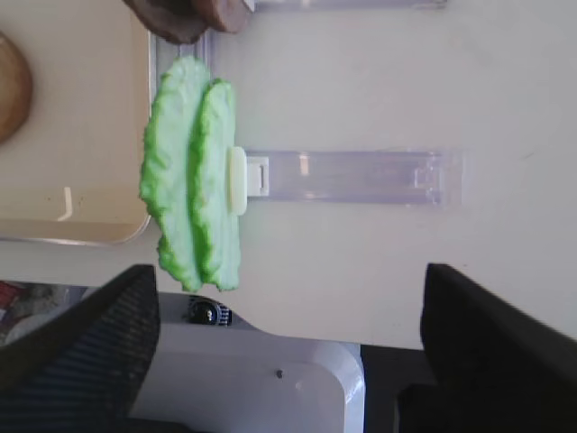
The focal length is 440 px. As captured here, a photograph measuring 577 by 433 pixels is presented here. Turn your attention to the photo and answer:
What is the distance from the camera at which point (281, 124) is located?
0.957 ft

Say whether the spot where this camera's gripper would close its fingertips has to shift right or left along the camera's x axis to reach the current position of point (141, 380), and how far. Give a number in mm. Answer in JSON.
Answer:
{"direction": "left", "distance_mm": 37}

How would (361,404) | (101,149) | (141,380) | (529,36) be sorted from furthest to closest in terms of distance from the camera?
(361,404), (101,149), (529,36), (141,380)

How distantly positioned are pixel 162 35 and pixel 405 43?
0.146m

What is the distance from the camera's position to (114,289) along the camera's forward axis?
0.101 m

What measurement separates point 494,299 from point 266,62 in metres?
0.232

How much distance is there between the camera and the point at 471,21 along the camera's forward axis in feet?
0.888

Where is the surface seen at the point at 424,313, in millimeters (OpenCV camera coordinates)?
(36, 30, 121)

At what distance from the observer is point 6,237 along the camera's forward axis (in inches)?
11.76

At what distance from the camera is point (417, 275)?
0.289 metres

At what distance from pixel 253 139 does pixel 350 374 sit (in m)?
0.386

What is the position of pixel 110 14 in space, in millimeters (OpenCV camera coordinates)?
(-122, -127, 299)

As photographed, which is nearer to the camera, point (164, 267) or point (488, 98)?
point (164, 267)

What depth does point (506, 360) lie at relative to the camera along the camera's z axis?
3.16 inches

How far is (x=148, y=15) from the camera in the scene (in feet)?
0.746

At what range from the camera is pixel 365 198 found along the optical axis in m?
0.289

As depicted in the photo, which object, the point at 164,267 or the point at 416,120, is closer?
the point at 164,267

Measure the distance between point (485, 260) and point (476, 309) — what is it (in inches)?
8.26

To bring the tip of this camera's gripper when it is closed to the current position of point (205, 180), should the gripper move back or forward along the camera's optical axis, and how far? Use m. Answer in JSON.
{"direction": "forward", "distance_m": 0.074}

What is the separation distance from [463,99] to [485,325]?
0.218 m

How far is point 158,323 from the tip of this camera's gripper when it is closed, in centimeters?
3.8

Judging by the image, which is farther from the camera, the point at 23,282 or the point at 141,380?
the point at 23,282

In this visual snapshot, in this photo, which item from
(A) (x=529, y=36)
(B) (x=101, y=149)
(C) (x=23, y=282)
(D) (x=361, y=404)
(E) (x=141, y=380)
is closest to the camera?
(E) (x=141, y=380)

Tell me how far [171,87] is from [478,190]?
197 mm

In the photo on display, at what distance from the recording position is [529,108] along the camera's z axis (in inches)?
10.67

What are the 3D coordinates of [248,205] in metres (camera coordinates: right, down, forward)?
(-0.029, 0.002, 0.299)

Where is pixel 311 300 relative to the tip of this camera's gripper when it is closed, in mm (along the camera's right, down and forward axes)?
(14, 42, 178)
